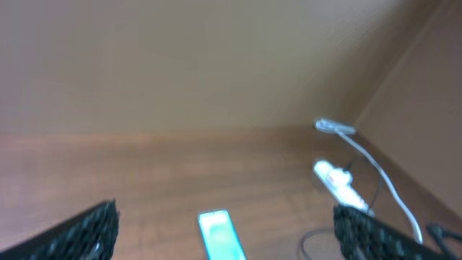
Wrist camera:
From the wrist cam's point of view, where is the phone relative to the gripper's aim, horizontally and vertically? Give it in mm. left: 15 millimeters, down: 338 millimeters
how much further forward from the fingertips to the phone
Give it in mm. about 241 millimeters
